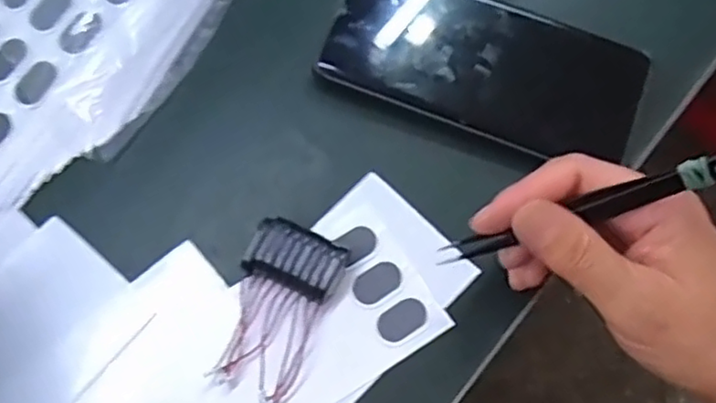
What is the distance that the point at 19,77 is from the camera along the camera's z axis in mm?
329

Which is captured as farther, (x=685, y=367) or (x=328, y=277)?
(x=328, y=277)

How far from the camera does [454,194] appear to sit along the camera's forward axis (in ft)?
1.099

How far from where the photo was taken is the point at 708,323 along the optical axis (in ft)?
0.867

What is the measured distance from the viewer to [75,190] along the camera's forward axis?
0.327 meters

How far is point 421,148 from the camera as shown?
342 millimetres

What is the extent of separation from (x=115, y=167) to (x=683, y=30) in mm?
301

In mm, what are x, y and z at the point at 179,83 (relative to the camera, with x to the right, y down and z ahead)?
(-95, -62, 349)

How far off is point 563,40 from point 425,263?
0.436 feet

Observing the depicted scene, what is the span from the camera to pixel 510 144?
0.336 metres

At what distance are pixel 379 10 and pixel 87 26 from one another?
151 mm

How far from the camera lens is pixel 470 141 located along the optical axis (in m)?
0.340

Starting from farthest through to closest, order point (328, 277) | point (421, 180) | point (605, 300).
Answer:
point (421, 180) → point (328, 277) → point (605, 300)

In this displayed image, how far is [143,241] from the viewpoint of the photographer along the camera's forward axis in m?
0.322

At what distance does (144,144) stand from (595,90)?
0.753ft

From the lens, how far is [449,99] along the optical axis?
13.45 inches

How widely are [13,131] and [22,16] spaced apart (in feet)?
0.203

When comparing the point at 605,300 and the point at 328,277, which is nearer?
the point at 605,300

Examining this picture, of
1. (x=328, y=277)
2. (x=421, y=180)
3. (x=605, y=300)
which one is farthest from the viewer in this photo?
(x=421, y=180)

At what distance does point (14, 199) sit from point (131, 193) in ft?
0.189

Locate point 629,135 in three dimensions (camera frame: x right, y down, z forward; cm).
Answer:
(13.3, -3.2, 33.8)

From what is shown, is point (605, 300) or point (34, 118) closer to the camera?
point (605, 300)

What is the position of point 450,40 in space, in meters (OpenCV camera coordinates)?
(0.047, -0.082, 0.347)
